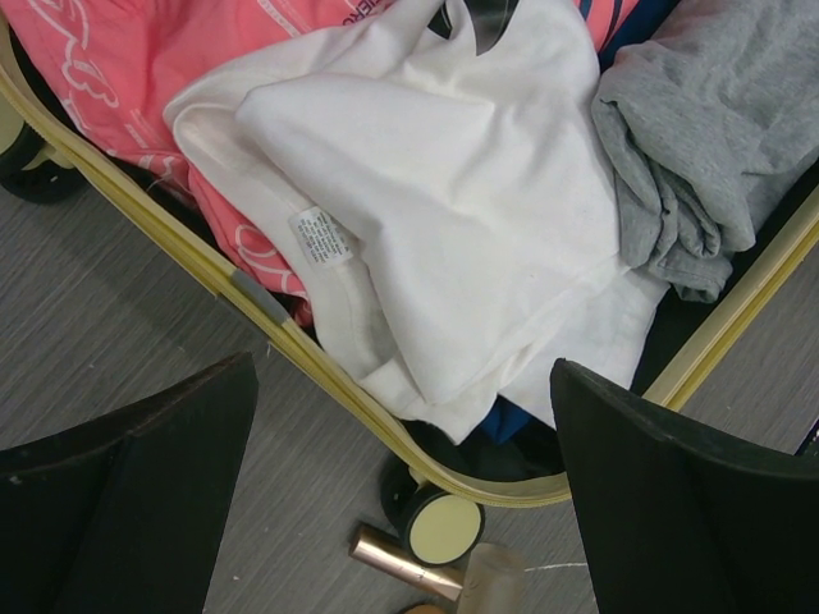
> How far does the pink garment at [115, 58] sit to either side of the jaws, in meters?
left 0.152 m
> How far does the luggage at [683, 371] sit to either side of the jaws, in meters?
right 0.145 m
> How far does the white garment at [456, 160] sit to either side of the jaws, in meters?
right 0.025 m
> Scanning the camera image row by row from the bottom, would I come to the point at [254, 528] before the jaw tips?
yes
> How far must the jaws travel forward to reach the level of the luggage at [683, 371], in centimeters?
approx. 5.9 cm
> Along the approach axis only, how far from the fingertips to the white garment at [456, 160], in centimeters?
approx. 13.7 cm
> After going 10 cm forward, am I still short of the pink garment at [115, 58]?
yes
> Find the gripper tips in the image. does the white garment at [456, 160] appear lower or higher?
higher
